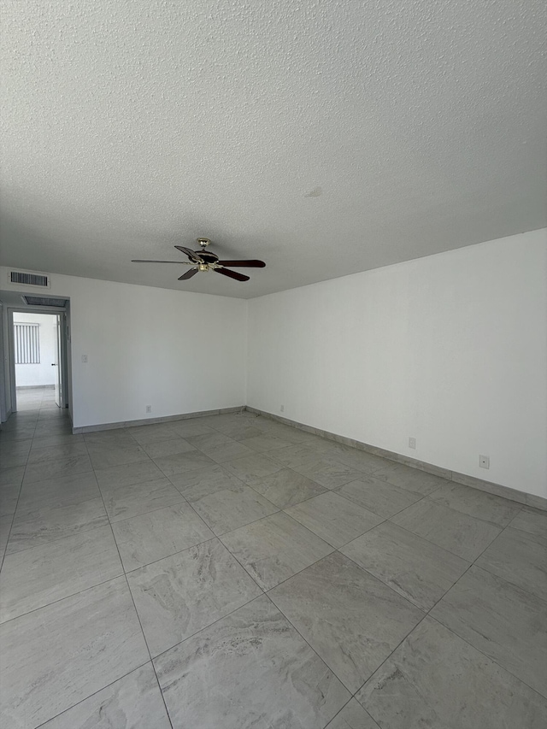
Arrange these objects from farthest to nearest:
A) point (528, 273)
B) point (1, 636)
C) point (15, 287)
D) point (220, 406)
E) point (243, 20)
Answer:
point (220, 406), point (15, 287), point (528, 273), point (1, 636), point (243, 20)

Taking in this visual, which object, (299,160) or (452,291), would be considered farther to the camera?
(452,291)

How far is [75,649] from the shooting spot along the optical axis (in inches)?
52.5

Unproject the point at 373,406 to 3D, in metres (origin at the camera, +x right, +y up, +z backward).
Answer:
(1.39, -0.58, -3.98)

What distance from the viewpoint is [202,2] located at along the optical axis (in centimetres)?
95

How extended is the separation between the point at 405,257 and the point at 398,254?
174mm

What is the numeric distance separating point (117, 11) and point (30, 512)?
3271 mm

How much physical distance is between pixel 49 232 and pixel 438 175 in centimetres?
347

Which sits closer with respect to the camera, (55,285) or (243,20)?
(243,20)

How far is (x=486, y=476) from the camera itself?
9.69ft

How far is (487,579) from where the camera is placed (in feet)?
5.93

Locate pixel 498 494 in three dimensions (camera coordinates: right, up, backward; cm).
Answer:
(226, -130, -287)

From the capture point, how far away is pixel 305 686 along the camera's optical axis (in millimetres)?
1201

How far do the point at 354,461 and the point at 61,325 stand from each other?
263 inches

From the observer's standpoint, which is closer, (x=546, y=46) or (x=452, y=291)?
(x=546, y=46)

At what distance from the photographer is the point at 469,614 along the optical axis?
1.57 m

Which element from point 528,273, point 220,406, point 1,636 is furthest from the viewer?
point 220,406

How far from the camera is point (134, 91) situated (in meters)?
1.27

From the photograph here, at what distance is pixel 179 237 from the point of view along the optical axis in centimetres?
291

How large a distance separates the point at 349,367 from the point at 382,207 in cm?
242

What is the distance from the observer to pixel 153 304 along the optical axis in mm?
5277

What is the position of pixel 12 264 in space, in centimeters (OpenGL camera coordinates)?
(-360, 138, -394)

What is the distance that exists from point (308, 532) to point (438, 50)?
279 centimetres
